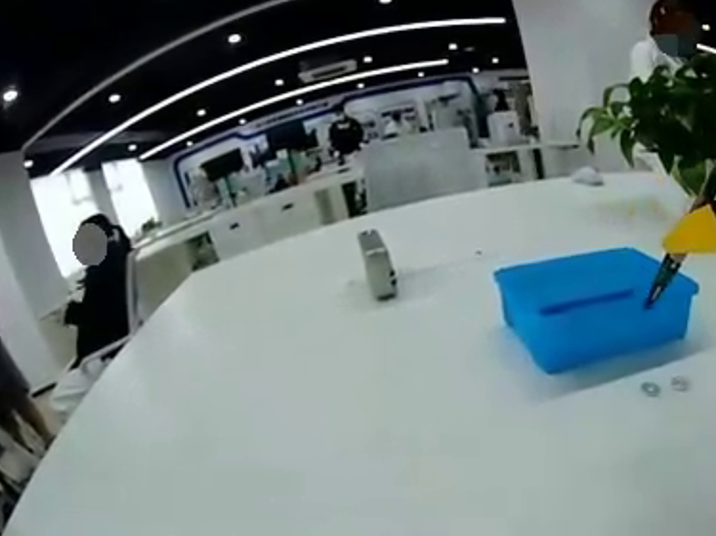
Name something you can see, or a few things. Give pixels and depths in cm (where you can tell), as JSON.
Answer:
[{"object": "washers", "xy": [650, 388], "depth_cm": 23.8}, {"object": "container", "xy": [598, 308]}]

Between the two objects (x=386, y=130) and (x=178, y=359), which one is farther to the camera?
(x=386, y=130)

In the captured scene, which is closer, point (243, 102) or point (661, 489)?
point (661, 489)

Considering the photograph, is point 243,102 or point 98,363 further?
point 243,102

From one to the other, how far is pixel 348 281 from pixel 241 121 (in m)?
5.522

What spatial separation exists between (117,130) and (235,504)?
522.8cm

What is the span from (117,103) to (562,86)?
4468 mm

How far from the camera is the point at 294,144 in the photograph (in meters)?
5.309

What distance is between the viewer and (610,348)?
0.918ft

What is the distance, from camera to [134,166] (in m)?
5.403

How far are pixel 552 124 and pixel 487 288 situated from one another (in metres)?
3.159

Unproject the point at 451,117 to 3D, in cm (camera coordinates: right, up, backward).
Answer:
(81.4, 146.1, -357.0)

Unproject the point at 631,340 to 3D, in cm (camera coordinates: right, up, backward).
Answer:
(22.7, -4.9, -27.8)

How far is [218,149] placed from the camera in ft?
18.047

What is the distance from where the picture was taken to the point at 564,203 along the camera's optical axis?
2.660ft

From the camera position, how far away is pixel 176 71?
3.866 metres

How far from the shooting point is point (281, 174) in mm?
5210

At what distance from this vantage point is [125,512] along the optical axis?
26.7 centimetres
